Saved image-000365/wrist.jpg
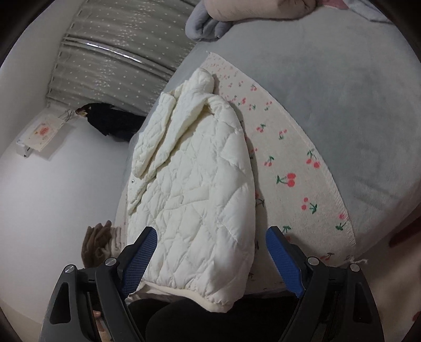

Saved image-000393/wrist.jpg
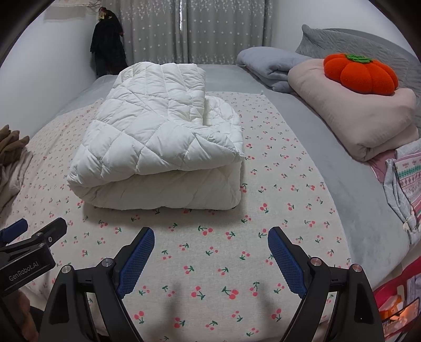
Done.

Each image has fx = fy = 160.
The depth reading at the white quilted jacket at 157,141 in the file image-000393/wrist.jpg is 17 centimeters.
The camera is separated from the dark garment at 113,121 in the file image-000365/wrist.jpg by 207 centimeters.
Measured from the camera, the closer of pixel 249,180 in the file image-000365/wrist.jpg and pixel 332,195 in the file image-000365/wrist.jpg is pixel 332,195 in the file image-000365/wrist.jpg.
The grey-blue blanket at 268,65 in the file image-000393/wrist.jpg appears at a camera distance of 66 centimeters.
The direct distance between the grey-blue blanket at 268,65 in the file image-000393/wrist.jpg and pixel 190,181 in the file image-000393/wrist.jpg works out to 86 centimeters.
